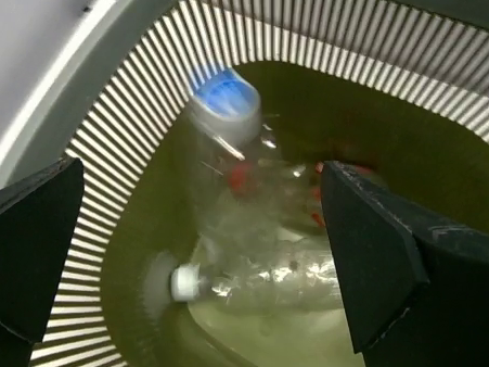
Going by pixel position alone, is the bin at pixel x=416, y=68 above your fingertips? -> Yes.
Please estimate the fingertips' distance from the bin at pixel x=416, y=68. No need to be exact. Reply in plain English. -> The Euclidean distance from the gripper fingertips to the bin is 6 inches.
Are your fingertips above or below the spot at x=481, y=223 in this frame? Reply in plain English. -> The fingertips appear above the spot at x=481, y=223 in the frame.
